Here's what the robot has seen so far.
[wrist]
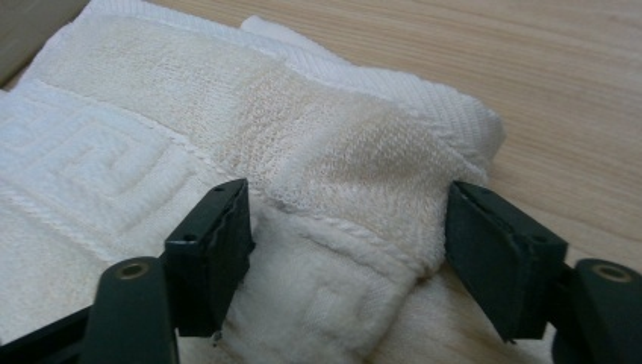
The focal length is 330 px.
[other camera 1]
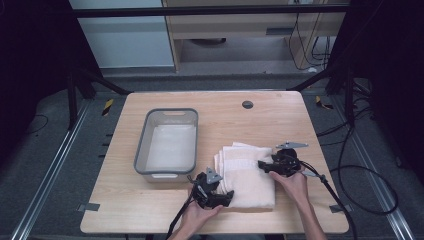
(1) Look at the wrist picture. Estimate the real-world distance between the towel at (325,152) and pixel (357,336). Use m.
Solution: 0.051m.
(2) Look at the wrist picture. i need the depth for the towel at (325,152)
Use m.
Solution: 0.097m.
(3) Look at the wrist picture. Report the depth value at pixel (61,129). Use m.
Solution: 0.115m.
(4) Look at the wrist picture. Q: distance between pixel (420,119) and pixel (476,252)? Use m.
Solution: 0.039m.
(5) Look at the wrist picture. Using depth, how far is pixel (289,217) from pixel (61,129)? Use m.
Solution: 0.092m.
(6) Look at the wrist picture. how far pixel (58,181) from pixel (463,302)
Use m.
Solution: 0.134m.
